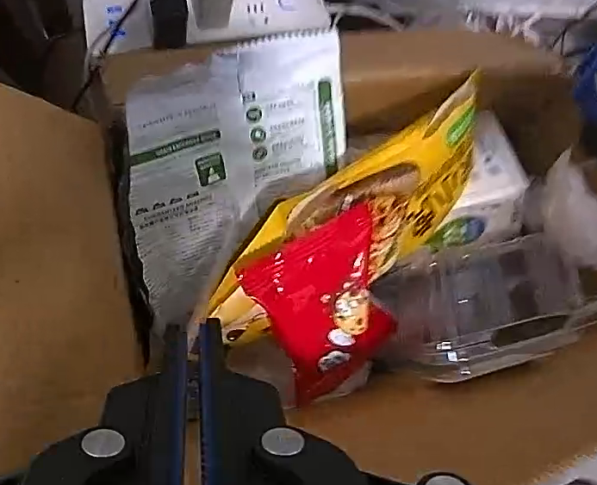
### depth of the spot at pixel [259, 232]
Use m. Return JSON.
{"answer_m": 0.243}

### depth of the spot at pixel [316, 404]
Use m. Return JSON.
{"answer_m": 0.263}

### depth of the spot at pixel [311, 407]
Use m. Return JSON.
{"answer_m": 0.261}

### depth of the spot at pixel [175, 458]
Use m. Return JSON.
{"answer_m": 0.078}

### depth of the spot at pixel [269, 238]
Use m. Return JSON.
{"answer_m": 0.242}

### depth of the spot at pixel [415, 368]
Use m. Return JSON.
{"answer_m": 0.258}

